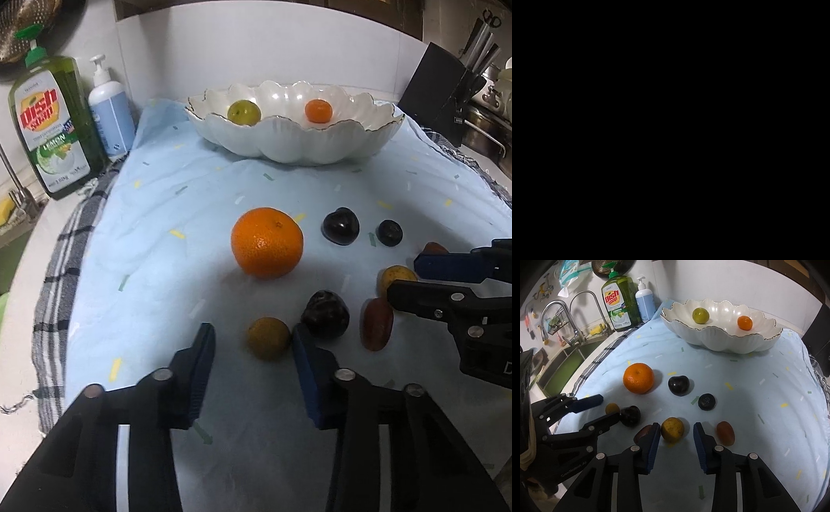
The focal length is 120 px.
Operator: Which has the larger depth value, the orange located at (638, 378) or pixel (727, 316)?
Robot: Pixel (727, 316).
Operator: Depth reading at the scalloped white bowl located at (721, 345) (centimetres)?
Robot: 16.9 cm.
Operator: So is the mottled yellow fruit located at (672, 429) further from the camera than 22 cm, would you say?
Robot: No.
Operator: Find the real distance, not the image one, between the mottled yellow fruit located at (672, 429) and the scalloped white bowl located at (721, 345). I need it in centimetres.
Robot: 14.5 cm.
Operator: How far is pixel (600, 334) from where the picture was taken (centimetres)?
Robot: 44.5 cm.
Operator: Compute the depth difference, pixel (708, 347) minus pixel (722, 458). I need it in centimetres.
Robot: 12.8 cm.
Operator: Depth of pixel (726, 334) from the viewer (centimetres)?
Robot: 13.9 cm.
